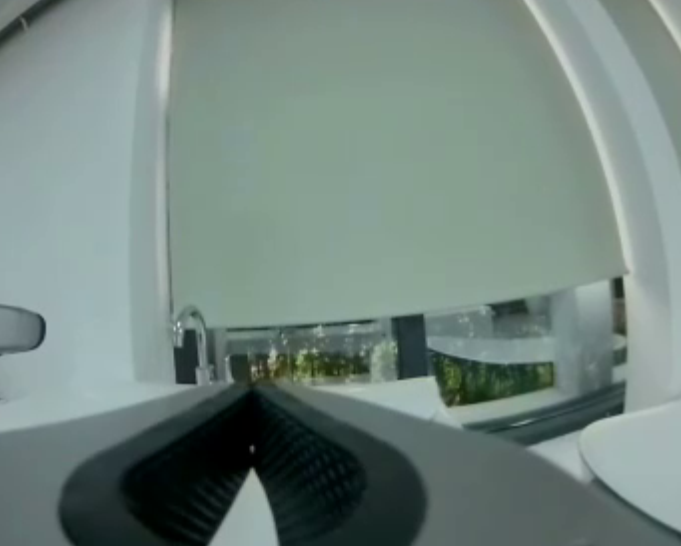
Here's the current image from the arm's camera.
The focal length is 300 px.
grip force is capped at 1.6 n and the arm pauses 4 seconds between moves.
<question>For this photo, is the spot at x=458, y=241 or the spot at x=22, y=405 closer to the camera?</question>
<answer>The spot at x=22, y=405</answer>
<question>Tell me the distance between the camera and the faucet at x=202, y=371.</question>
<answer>Approximately 24.6 in</answer>
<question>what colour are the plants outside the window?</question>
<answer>the plants outside are mostly green.</answer>
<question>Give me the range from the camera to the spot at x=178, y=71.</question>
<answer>Approximately 35.7 in</answer>
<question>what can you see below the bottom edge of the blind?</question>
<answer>there's a strip of uncovered window with greenery outside below the blind.</answer>
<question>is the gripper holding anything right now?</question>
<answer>nothing that i can see</answer>
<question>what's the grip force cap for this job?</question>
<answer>1.6 n</answer>
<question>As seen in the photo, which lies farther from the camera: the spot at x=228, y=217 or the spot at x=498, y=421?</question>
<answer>The spot at x=498, y=421</answer>
